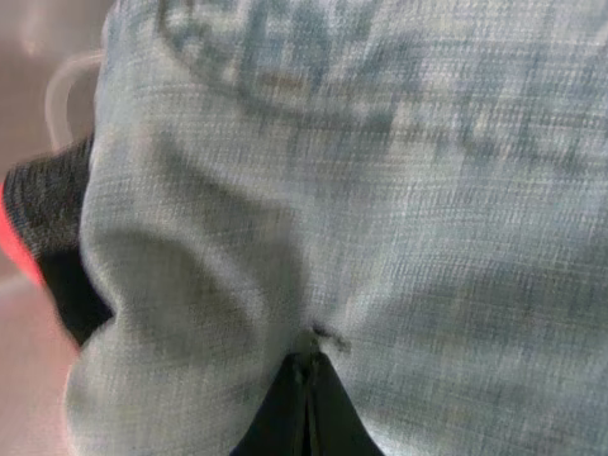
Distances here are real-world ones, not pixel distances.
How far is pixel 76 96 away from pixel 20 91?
0.085 ft

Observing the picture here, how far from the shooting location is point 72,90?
0.162 meters

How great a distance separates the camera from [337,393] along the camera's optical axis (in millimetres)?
72

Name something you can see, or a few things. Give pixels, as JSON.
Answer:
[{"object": "light-wash jeans", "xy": [437, 215]}]

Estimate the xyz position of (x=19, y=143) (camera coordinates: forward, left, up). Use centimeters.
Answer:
(17.2, 11.8, 3.5)

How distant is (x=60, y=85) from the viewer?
16.3 cm

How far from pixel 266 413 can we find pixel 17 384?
19.2 centimetres

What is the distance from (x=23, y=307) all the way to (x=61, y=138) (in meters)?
0.081

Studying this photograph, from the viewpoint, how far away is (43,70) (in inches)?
6.43

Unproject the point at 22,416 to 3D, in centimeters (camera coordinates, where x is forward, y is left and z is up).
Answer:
(20.1, 13.8, -9.2)

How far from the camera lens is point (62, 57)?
161 millimetres

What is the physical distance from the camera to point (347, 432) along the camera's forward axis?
0.197ft

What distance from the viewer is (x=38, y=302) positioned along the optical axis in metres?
0.186

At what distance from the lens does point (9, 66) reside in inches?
6.53
